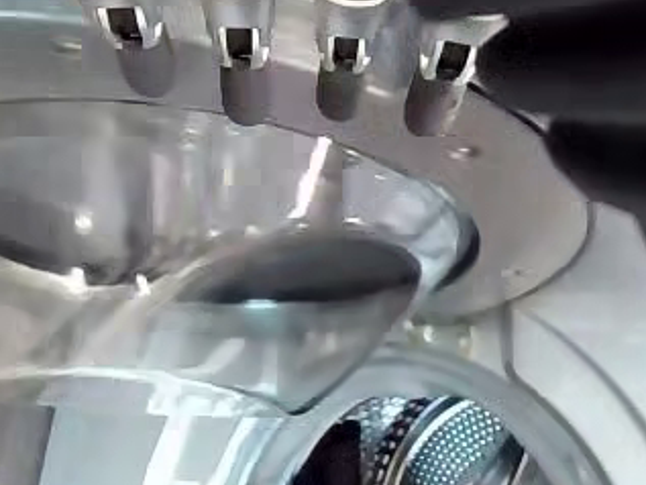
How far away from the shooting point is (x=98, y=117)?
0.728 feet

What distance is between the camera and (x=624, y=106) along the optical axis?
64 mm

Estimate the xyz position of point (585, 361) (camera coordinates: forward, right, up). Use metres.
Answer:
(0.410, 0.176, -0.079)

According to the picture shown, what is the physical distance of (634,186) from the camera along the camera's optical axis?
72mm

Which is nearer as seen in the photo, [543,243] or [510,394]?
[543,243]

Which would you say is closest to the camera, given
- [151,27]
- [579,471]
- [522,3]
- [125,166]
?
[522,3]

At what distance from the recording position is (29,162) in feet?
0.759

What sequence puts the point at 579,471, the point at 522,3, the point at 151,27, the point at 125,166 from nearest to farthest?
1. the point at 522,3
2. the point at 151,27
3. the point at 125,166
4. the point at 579,471

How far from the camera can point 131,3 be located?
117mm

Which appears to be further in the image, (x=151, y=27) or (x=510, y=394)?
(x=510, y=394)

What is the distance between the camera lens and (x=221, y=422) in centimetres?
59.3

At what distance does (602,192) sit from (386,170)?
20.3cm

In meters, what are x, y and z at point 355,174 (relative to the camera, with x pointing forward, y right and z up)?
(0.283, 0.015, 0.032)

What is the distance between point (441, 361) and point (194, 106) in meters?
0.317

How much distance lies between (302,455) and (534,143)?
40.4cm

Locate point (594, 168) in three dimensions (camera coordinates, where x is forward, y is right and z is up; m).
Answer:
(0.077, 0.035, 0.010)

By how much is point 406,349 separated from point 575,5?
0.451 m

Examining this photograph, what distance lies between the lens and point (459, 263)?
35.2cm

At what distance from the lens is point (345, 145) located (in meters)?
0.255

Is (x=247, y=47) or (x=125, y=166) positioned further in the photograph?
(x=125, y=166)

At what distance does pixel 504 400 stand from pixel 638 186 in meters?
0.402

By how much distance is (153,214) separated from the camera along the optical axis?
11.63 inches

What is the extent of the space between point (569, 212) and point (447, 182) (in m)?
0.062
